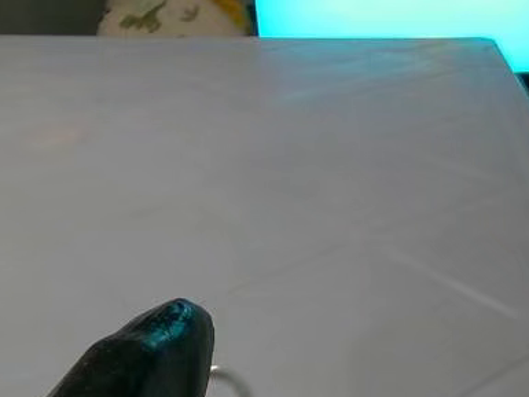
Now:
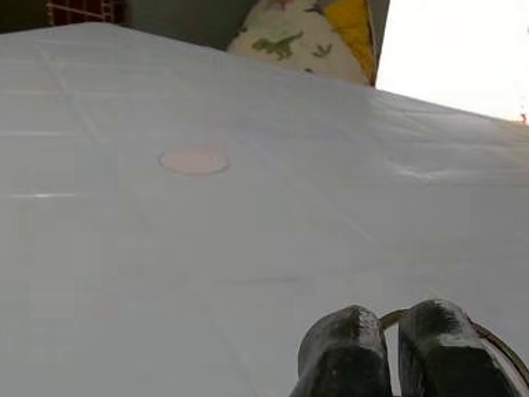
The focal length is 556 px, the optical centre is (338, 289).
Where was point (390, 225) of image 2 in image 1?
[233, 150]
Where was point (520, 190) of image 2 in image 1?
[357, 95]
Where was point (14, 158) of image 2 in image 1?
out of view
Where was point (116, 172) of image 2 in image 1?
out of view
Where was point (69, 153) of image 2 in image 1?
out of view
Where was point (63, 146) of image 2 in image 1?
out of view
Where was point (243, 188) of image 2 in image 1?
[100, 151]
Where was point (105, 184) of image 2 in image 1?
out of view
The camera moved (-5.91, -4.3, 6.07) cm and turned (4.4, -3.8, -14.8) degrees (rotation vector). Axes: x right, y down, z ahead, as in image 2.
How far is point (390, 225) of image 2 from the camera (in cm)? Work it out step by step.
Same point in image 1: (233, 150)
Lens distortion: small
Without the rotation = (233, 150) rotated by (-4.4, 3.8, 14.8) degrees = (304, 178)
Shift in x = 304 - 390 = -86 px
Pixels from centre = 304 - 338 = -34 px
Depth = (focal length * move right - pixels from centre * move ahead) / shift = (556 * (-5.91) - (-34) * 6.07) / (-86) = (-3285.96 - (-206.38)) / (-86) = -3079.58 / (-86) = 35.8 cm
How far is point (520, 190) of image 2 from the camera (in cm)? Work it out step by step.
Same point in image 1: (357, 95)
Lens distortion: small
Without the rotation = (357, 95) rotated by (-4.4, 3.8, 14.8) degrees = (436, 156)
Shift in x = 436 - 520 = -84 px
Pixels from centre = 436 - 338 = 98 px
Depth = (focal length * move right - pixels from centre * move ahead) / shift = (556 * (-5.91) - 98 * 6.07) / (-84) = (-3285.96 - 594.86) / (-84) = -3880.82 / (-84) = 46.2 cm
